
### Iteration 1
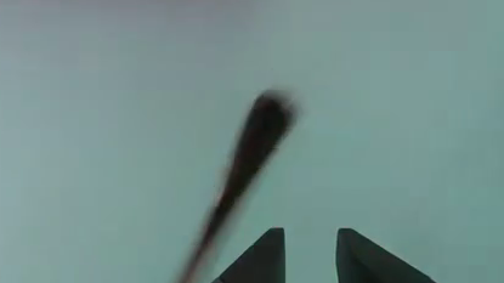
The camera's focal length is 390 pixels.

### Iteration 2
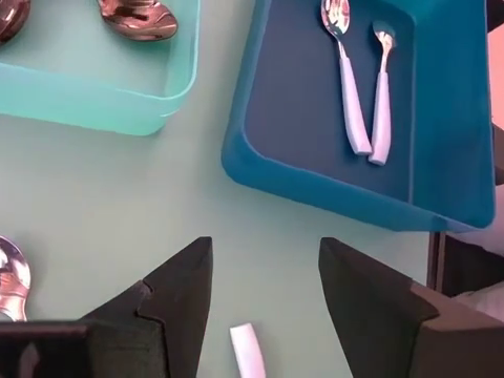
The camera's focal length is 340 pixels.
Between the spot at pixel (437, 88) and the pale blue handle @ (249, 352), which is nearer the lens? The pale blue handle @ (249, 352)
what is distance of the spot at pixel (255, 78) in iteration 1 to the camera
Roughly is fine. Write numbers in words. Sixteen centimetres
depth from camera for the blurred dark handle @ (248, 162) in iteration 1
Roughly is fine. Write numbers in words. Seventeen centimetres
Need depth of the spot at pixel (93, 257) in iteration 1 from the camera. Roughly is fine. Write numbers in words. Seventeen centimetres
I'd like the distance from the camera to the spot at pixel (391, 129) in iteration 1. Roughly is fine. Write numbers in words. Sixteen centimetres
